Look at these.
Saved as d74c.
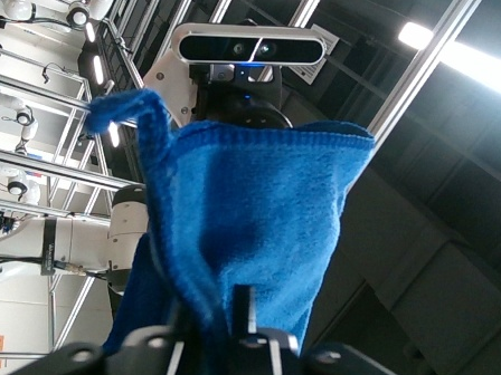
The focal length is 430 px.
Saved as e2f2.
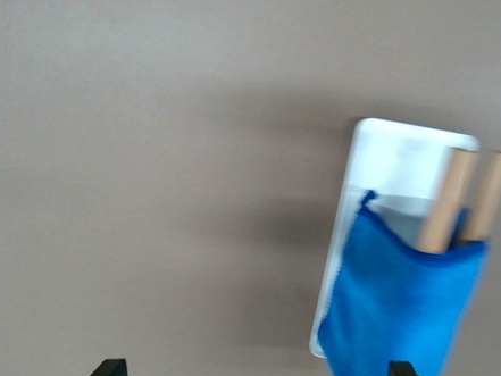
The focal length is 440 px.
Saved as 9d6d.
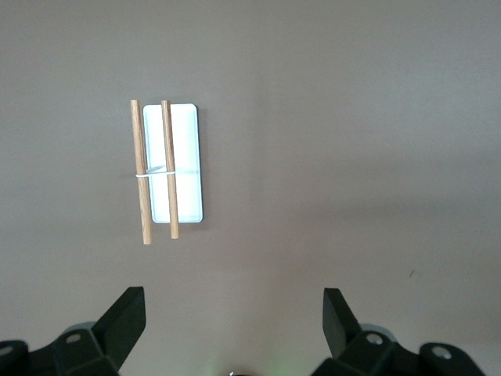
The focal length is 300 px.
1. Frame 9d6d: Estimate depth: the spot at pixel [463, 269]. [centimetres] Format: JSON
{"value_cm": 64.5}
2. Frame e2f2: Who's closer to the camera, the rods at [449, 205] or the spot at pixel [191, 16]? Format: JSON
{"value": "rods at [449, 205]"}
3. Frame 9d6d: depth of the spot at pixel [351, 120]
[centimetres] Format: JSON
{"value_cm": 59.8}
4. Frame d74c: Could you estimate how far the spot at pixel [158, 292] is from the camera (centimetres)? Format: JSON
{"value_cm": 14.9}
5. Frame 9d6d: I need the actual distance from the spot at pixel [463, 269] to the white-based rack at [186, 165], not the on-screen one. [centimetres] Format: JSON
{"value_cm": 62.7}
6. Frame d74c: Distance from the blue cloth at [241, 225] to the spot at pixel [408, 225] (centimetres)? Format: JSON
{"value_cm": 246.7}
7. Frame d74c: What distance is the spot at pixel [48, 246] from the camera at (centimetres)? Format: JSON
{"value_cm": 76.9}
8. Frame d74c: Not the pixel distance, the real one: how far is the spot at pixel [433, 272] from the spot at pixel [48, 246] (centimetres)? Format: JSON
{"value_cm": 203.2}
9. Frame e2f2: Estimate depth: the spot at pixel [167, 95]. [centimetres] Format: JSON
{"value_cm": 38.9}
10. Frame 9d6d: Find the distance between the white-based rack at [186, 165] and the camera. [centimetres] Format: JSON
{"value_cm": 61.9}
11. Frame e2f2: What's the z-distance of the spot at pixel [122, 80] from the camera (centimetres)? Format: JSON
{"value_cm": 38.7}
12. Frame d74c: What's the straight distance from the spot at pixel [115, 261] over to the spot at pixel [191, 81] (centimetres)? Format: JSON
{"value_cm": 49.5}
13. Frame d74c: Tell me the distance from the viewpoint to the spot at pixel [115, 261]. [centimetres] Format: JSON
{"value_cm": 78.0}
